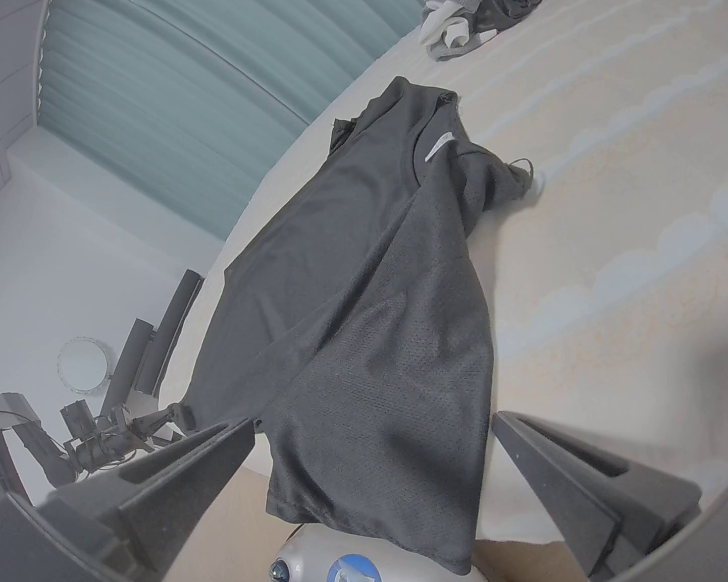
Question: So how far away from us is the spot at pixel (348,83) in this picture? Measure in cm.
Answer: 131.3 cm.

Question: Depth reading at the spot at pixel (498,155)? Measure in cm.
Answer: 14.9 cm.

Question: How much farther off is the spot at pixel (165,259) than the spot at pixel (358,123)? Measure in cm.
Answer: 168.9 cm.

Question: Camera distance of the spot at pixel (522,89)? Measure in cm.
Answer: 15.6 cm.

